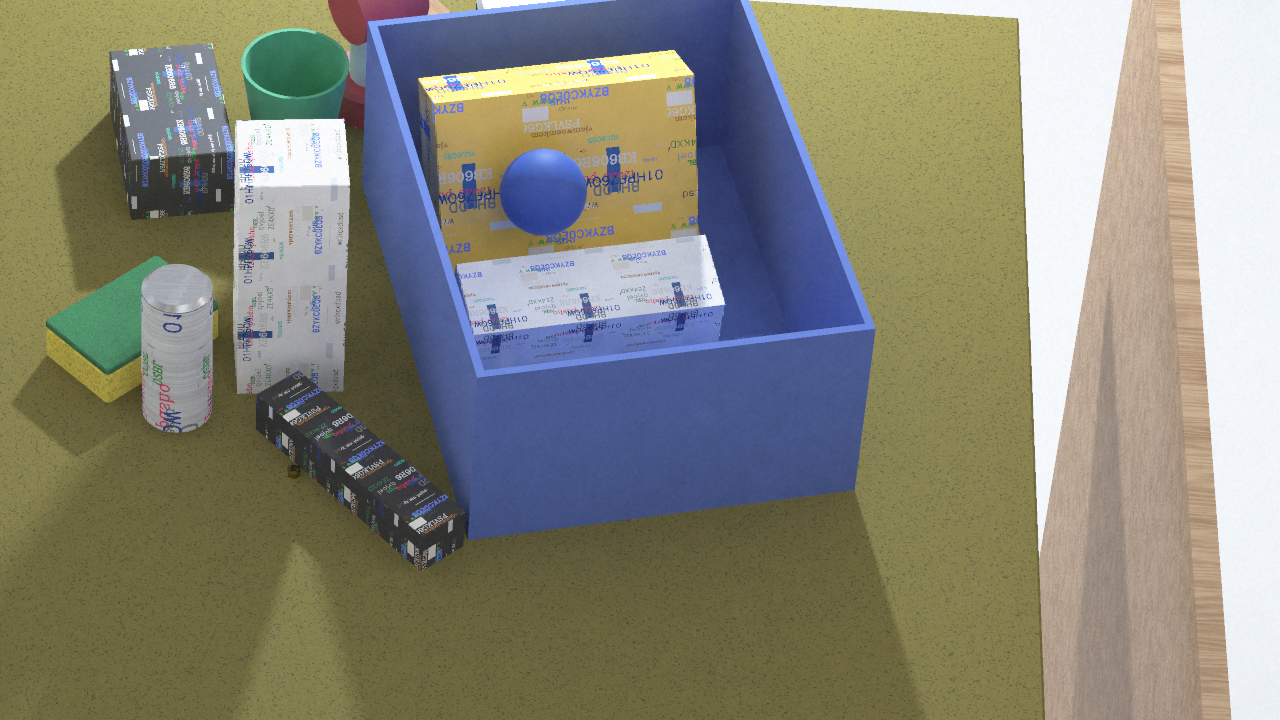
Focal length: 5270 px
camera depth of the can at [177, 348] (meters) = 3.92
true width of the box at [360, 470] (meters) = 0.05
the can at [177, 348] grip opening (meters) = 0.05
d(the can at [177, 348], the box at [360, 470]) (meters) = 0.16
